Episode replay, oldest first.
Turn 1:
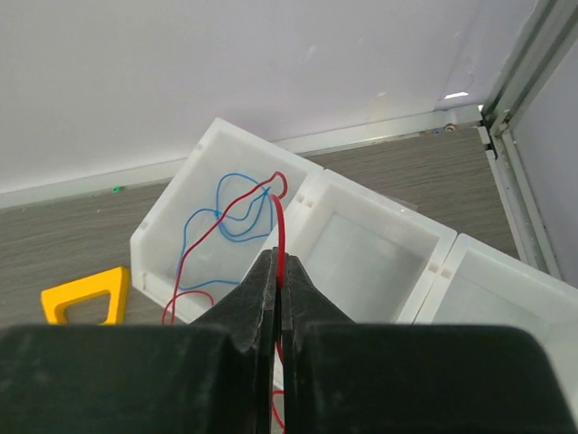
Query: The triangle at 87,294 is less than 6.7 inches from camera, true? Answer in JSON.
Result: {"result": false}
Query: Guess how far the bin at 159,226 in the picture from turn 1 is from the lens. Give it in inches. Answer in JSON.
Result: {"result_in": 14.1}
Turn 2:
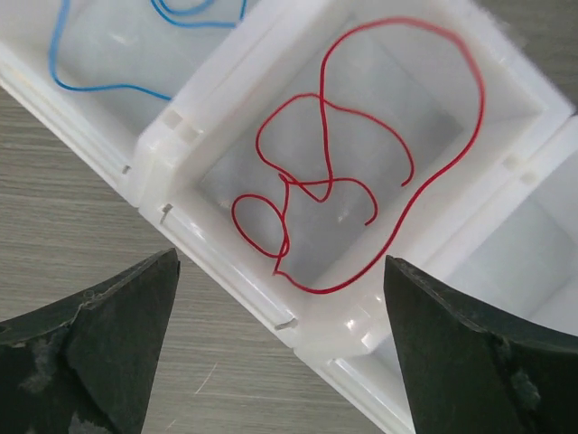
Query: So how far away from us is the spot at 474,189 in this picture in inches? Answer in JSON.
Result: {"result_in": 6.9}
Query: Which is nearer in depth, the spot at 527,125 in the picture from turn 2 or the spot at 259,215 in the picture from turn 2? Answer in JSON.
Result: {"result": "spot at 527,125 in the picture from turn 2"}
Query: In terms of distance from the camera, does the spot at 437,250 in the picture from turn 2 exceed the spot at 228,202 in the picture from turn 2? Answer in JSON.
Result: {"result": false}
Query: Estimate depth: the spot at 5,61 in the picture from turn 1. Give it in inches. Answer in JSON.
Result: {"result_in": 12.1}
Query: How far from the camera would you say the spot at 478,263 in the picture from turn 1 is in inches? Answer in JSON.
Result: {"result_in": 12.3}
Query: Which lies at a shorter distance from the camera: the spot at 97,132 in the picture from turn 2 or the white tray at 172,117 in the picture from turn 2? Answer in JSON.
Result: {"result": "white tray at 172,117 in the picture from turn 2"}
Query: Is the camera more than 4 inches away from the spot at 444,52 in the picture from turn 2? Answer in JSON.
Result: {"result": true}
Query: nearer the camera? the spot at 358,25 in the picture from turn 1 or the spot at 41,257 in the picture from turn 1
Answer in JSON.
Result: {"result": "spot at 358,25 in the picture from turn 1"}
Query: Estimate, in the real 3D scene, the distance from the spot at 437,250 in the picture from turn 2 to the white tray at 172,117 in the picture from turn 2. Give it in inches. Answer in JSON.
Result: {"result_in": 5.2}
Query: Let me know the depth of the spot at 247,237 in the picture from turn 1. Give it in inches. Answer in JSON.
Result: {"result_in": 16.2}
